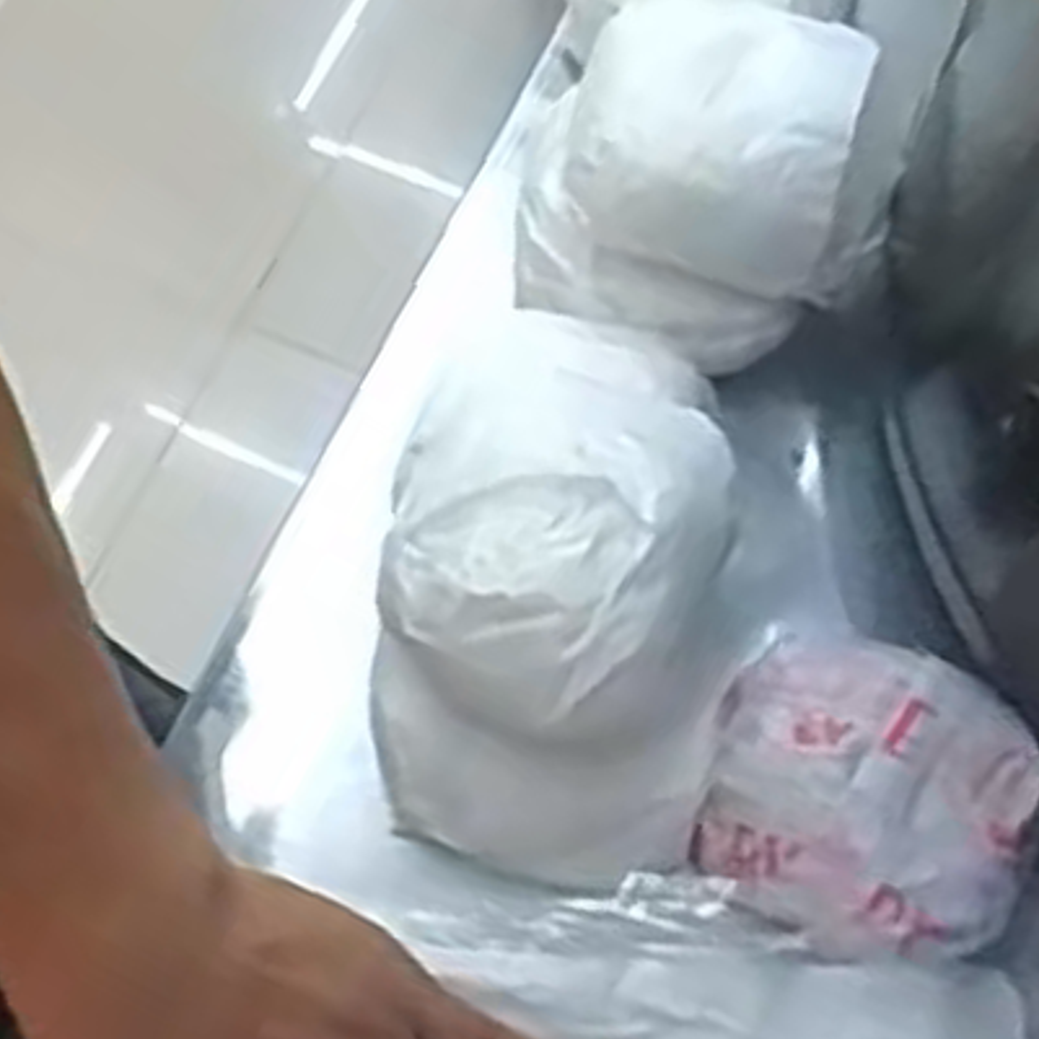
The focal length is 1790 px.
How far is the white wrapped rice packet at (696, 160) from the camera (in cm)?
51.4
